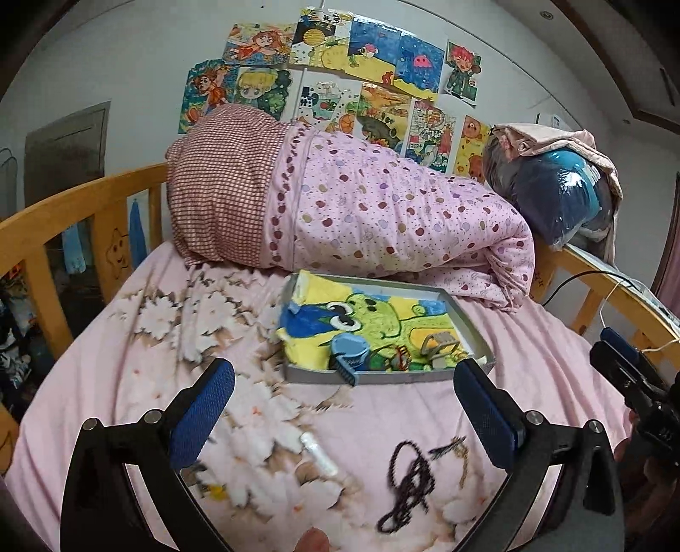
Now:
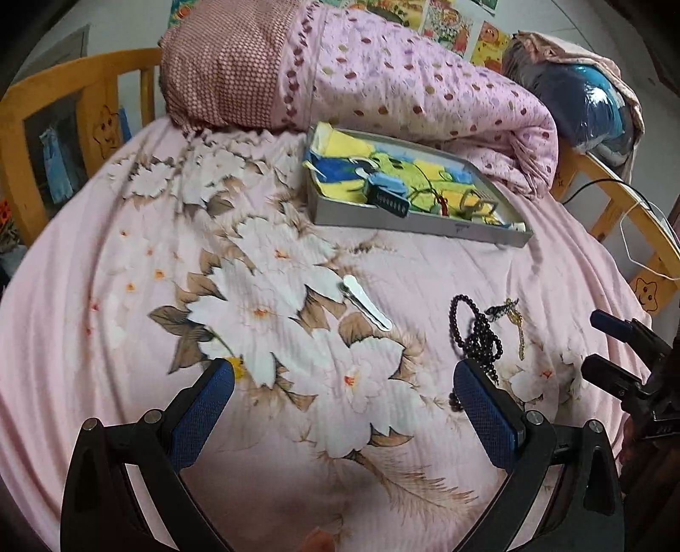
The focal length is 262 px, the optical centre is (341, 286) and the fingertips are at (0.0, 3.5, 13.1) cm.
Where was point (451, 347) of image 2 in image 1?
[386, 486]
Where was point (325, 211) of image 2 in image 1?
[294, 375]
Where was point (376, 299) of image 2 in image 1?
[326, 451]
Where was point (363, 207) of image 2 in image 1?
[324, 373]
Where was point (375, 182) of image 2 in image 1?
[336, 349]
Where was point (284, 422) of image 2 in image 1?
[250, 529]
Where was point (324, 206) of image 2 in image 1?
[292, 371]
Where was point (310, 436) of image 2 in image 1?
[267, 539]
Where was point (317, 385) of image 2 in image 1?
[275, 509]
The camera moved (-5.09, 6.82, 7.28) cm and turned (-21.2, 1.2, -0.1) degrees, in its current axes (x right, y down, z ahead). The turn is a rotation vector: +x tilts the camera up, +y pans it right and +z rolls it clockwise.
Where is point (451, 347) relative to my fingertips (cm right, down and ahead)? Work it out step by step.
Same point in image 1: (386, 486)
Lens distortion: large, but it mostly cancels out here
Without the rotation = (386, 486) rotated by (21.2, -1.2, 0.1) degrees = (373, 362)
Shift in x = 373 − 451 = -78 px
Pixels from centre = 373 − 341 = 32 px
Depth = (focal length × move right − pixels from centre × move ahead) ÷ shift = (262 × (-5.09) − 32 × 7.28) ÷ (-78) = (-1333.58 − 232.96) ÷ (-78) = -1566.54 ÷ (-78) = 20.1 cm
Right of the camera ≈ 9.2 cm
Down from the camera ≈ 5.1 cm
From the fingertips = (right, down, depth) − fingertips = (9.2, 5.1, 20.1) − (0.0, 3.5, 13.1) = (9.2, 1.6, 7.0) cm
Between the fingers? no
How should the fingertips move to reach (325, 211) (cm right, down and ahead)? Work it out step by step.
Same point in image 1: (294, 375)
Lens distortion: too large to triangulate
Depth by eye ≈ 26.1 cm
Right of the camera ≈ -1.6 cm
Down from the camera ≈ -7.7 cm
From the fingertips = (right, down, depth) − fingertips = (-1.6, -7.7, 26.1) − (0.0, 3.5, 13.1) = (-1.6, -11.2, 13.0) cm
Between the fingers? no
